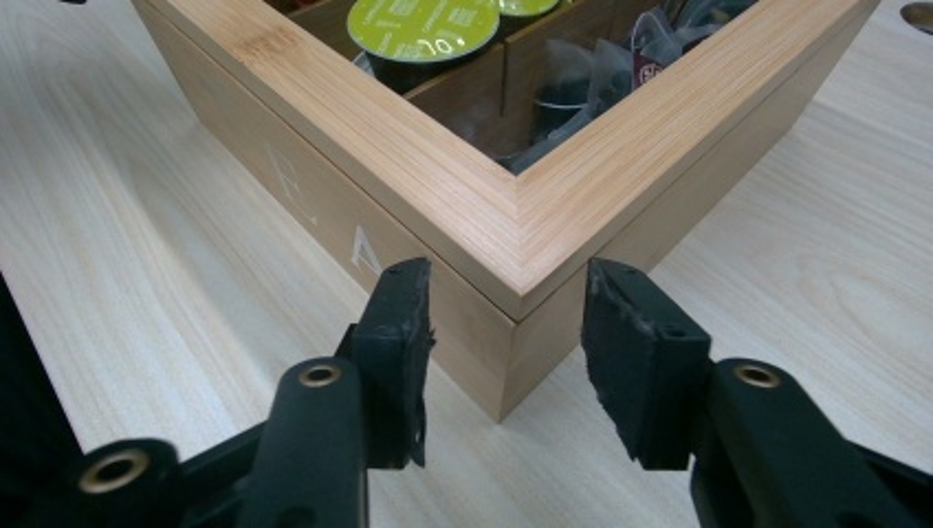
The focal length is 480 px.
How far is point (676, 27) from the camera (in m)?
0.202
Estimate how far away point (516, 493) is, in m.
0.154
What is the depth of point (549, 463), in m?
0.160
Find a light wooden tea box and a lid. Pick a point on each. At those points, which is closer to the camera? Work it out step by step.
Light wooden tea box: pixel (397, 192), depth: about 11.3 cm
Lid: pixel (423, 31), depth: about 16.0 cm
Comparison: 11.3 < 16.0
Closer: light wooden tea box
